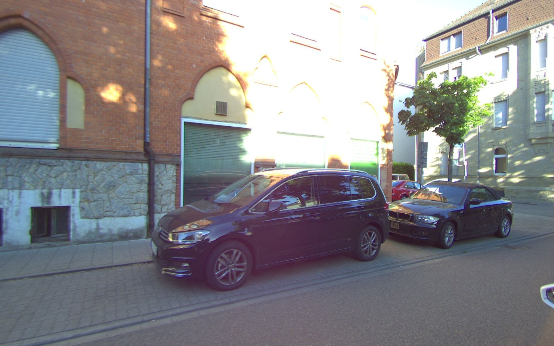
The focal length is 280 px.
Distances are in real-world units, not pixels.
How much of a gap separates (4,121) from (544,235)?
12991 mm

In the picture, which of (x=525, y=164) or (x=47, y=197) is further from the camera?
(x=525, y=164)

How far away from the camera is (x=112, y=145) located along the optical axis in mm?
6159

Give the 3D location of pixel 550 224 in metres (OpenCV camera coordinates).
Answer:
(8.83, 1.55, 9.26)

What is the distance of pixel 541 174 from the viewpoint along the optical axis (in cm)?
2000

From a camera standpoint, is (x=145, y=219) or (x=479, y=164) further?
(x=479, y=164)

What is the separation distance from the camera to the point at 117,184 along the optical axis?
6.13 m

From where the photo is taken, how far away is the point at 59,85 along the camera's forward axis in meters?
5.68

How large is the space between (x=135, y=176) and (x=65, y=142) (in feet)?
4.70

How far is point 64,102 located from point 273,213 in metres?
4.94

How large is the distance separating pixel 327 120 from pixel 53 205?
299 inches

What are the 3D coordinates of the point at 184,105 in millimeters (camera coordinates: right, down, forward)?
(-2410, -1710, 7222)

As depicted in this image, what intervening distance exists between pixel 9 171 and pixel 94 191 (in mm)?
1364

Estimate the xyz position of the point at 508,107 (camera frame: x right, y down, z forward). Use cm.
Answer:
(1754, -493, 2171)

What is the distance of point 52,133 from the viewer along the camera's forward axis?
5.79 m

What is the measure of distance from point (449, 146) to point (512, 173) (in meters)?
10.6

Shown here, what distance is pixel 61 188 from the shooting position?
566 centimetres

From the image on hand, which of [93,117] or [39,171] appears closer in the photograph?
[39,171]

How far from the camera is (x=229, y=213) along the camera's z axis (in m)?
3.89

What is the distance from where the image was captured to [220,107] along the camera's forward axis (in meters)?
7.62

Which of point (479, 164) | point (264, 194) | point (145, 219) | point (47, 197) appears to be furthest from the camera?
point (479, 164)

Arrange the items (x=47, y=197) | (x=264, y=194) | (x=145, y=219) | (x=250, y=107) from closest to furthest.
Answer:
(x=264, y=194)
(x=47, y=197)
(x=145, y=219)
(x=250, y=107)

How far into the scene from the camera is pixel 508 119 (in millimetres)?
21656
